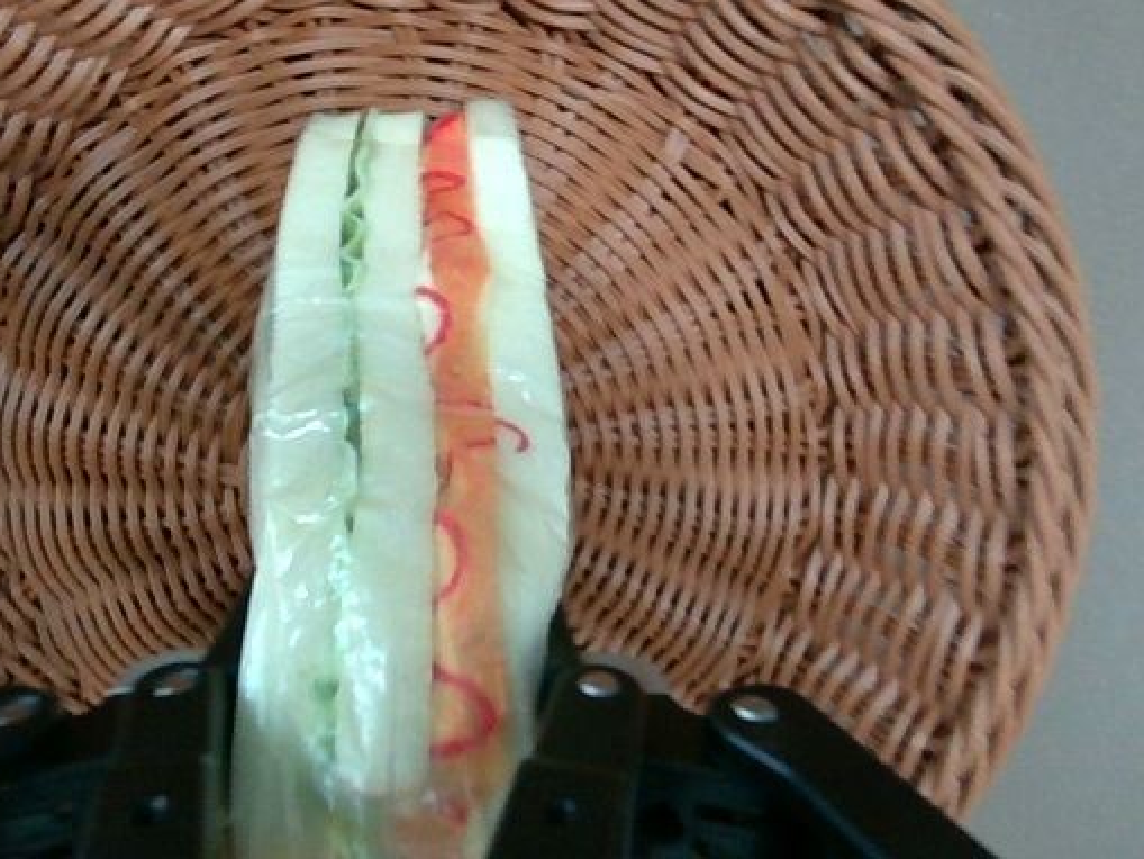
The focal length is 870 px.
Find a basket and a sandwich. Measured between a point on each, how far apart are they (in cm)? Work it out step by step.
Basket: pixel (828, 342), depth ≈ 21.6 cm
Sandwich: pixel (401, 500), depth ≈ 13.3 cm
Gap in the image plane ≈ 10.2 cm
Depth gap = 21.6 - 13.3 = 8.3 cm
Total distance = sqrt(gap in the image plane^2 + depth gap^2) = sqrt(10.2^2 + 8.3^2) = 13.2 cm
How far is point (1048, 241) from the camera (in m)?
0.17
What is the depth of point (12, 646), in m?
0.22
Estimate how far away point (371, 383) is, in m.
0.14
